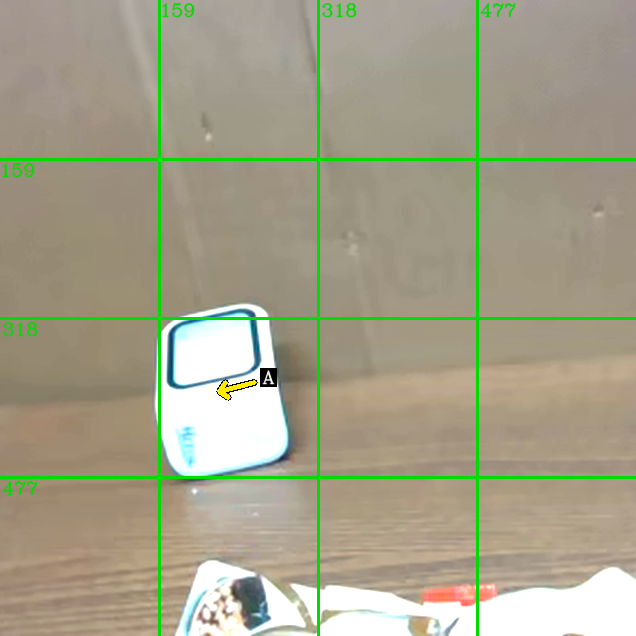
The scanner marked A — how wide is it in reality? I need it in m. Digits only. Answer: 0.090
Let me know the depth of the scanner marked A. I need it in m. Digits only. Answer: 0.527
